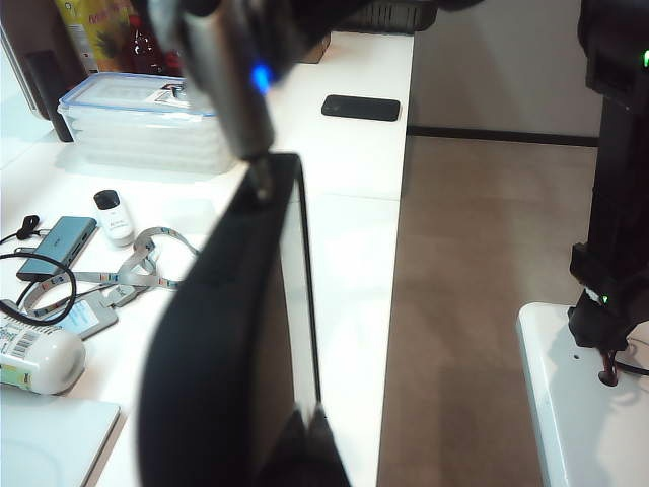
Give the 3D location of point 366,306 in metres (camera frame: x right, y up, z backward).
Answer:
(0.043, -0.080, -0.592)

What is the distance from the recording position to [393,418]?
1.274 meters

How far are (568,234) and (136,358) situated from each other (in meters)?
1.784

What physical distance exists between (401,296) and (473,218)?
1.847 ft

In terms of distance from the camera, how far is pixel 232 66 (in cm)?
6.2

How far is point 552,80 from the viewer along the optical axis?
218.1cm

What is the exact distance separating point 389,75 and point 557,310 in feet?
2.525

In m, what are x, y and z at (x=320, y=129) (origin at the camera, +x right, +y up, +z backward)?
(-0.025, 0.237, -0.946)

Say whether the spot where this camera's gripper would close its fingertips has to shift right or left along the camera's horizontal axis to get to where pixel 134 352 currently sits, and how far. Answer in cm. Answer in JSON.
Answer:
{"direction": "left", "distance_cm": 22.3}

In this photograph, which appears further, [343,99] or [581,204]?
[581,204]

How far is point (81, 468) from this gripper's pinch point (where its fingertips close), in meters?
0.438

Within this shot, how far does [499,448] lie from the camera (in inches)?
47.84

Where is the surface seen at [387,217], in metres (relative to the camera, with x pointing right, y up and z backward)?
(0.087, 0.043, -0.727)

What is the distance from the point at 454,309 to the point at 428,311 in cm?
9.2

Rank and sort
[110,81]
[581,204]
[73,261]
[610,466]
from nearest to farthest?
[610,466]
[73,261]
[110,81]
[581,204]

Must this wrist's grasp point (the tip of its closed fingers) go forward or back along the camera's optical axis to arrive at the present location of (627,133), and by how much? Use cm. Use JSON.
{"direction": "forward", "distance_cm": 22.6}

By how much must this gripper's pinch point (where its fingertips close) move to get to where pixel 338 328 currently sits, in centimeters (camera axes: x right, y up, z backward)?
(1.5, -6.5, -47.2)

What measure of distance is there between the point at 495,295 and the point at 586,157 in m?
1.159

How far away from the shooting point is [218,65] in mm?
62

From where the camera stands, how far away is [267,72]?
6.8cm

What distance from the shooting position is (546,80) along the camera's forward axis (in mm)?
2185

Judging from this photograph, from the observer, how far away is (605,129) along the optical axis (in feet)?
1.121

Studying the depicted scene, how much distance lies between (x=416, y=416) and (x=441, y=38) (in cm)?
169.2

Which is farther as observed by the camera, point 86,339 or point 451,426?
point 451,426

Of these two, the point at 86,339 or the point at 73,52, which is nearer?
the point at 86,339

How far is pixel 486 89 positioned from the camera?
2.261 meters

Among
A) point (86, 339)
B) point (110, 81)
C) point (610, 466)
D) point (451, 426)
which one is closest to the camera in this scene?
point (610, 466)
